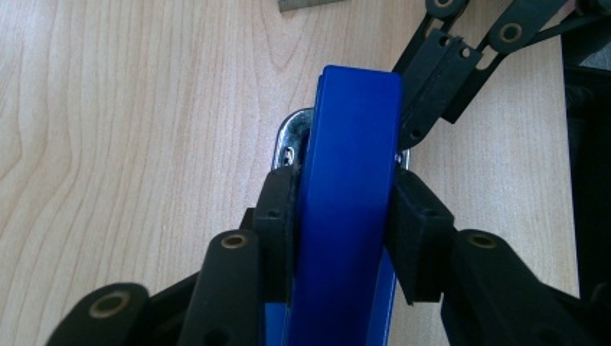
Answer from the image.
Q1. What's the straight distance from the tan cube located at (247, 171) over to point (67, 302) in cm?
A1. There isn't a tan cube in this view.

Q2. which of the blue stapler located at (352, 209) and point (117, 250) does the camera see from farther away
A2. Point (117, 250).

